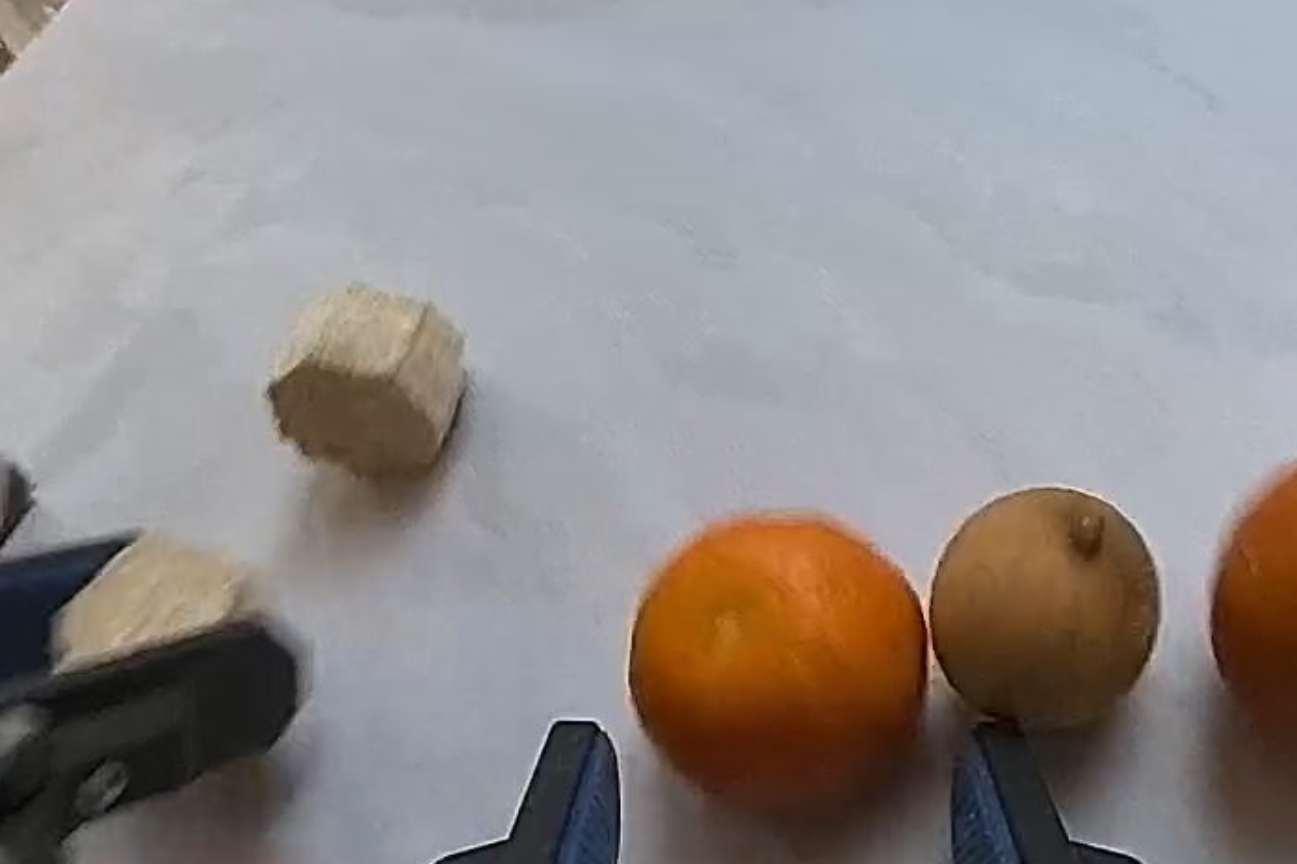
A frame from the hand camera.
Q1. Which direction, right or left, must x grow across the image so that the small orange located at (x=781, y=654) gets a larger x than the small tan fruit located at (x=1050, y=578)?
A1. Left.

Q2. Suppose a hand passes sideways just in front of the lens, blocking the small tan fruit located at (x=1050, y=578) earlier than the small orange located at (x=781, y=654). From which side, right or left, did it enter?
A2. Right.

